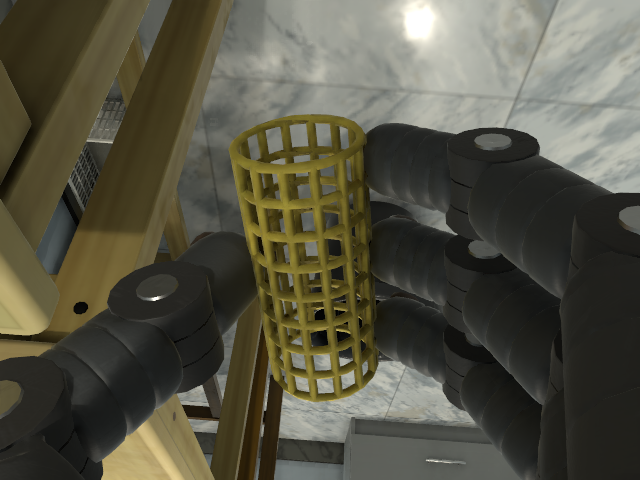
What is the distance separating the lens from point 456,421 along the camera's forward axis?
2.53 meters

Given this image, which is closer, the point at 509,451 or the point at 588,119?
the point at 509,451

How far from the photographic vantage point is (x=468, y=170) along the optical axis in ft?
0.33

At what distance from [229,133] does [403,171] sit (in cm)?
112.0

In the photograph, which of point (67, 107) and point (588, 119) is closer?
point (67, 107)

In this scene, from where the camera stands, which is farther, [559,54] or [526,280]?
[559,54]

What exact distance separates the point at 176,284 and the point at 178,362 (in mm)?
15

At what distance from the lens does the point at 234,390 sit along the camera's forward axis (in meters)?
1.09

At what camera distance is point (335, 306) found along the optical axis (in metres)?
0.15

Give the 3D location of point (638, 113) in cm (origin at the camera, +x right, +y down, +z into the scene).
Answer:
(60.4, -24.0, 108.2)

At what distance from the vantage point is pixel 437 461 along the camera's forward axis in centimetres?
240.7

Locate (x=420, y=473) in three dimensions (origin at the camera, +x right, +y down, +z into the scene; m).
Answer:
(0.425, 0.988, 2.417)

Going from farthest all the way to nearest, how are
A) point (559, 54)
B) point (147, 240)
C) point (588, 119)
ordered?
point (588, 119) → point (559, 54) → point (147, 240)

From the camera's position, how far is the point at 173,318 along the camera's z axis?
105 millimetres

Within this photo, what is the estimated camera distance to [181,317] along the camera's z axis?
106 mm

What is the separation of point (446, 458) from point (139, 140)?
2.36 meters

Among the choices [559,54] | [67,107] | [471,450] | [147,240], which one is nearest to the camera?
[67,107]

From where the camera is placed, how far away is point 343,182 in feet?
0.36

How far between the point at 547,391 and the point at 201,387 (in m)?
2.43

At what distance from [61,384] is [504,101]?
1.10 meters

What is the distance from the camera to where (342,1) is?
93.4cm

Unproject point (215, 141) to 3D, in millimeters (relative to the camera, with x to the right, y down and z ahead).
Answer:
(-222, -209, 1213)
